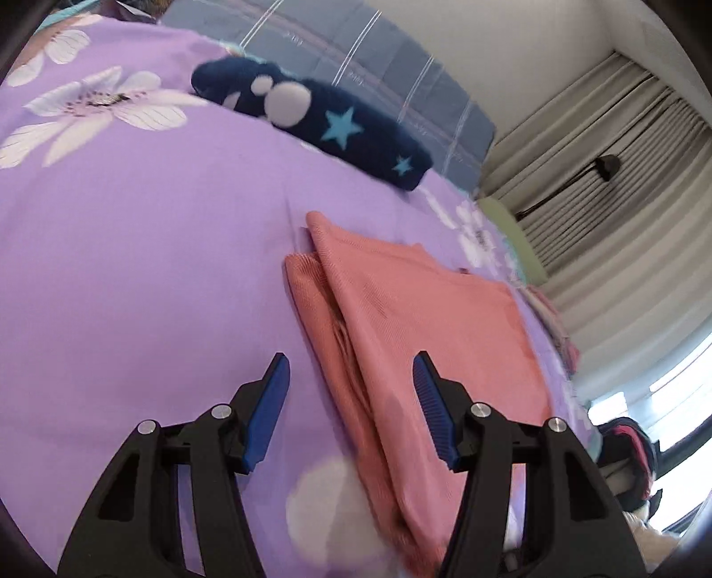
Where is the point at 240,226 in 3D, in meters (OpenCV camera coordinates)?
(-0.070, -0.038, 0.155)

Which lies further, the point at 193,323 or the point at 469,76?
the point at 469,76

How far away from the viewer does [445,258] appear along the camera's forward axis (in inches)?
13.19

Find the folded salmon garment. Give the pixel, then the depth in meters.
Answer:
(426, 337), 0.198 meters

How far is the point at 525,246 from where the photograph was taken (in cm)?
112.6

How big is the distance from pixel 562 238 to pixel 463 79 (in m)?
0.97

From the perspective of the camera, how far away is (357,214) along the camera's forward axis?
253 mm

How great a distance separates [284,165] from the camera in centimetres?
22.7

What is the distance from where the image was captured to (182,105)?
0.608ft

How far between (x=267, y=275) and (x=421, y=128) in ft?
3.51

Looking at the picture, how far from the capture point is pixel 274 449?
98 mm

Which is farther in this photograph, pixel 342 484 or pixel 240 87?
pixel 240 87

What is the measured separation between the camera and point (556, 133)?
110.2 centimetres

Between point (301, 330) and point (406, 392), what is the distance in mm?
68

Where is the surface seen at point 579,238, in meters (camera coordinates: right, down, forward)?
(1.131, -0.250, 1.008)

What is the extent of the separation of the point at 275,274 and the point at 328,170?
17.3cm

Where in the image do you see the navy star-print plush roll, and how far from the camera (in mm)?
(321,129), 305 mm

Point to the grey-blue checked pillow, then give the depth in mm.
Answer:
[400, 71], 777 mm

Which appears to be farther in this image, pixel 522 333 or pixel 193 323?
pixel 522 333

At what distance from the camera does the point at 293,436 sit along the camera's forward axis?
107 millimetres

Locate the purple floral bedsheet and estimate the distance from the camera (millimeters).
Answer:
(133,248), 101 millimeters
